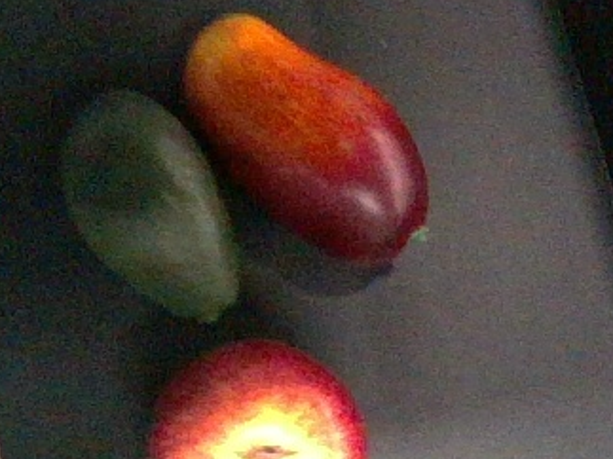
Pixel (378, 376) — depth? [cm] 31.7 centimetres.
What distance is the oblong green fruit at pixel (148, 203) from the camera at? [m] 0.292 metres.
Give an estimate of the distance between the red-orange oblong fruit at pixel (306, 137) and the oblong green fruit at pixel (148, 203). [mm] 67 millimetres.
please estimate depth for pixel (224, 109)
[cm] 31.6 centimetres.
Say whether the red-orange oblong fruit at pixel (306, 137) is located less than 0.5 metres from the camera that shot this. Yes.
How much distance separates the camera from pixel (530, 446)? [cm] 31.7 centimetres.
